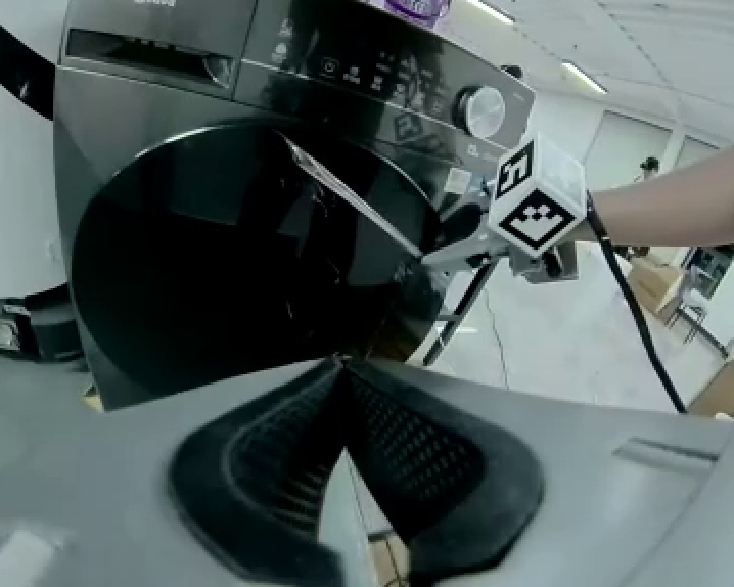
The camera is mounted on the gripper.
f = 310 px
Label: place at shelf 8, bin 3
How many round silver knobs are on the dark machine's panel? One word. One
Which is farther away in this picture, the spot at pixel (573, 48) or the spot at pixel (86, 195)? spot at pixel (573, 48)
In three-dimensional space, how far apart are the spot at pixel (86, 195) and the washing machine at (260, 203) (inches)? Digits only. 8.3
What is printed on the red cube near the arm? The cube is white, not red, and it has black square marker patterns on it.
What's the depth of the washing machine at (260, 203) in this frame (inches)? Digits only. 11.4
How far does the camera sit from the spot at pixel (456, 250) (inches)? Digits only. 13.3
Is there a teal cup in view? No, there is no teal cup in view.
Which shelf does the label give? Shelf 8
